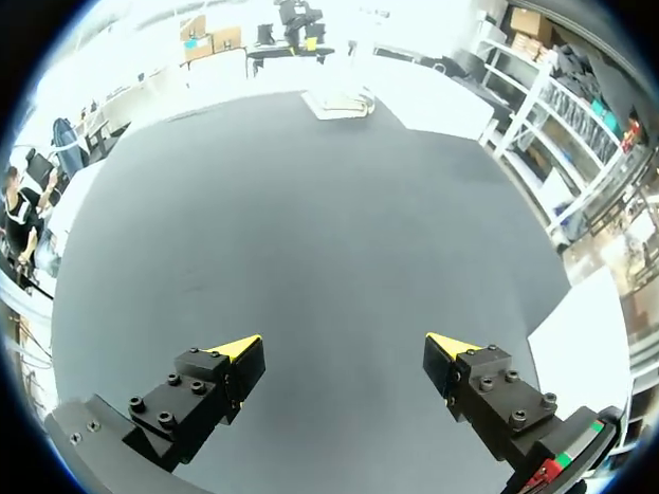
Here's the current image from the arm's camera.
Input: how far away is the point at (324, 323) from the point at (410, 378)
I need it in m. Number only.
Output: 0.130
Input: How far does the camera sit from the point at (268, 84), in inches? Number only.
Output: 26.1
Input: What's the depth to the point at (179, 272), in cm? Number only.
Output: 27.0
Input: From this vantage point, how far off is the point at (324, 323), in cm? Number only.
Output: 25.8
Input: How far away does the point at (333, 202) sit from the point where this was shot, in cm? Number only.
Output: 35.8
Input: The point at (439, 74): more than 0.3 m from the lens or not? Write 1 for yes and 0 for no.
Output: 1
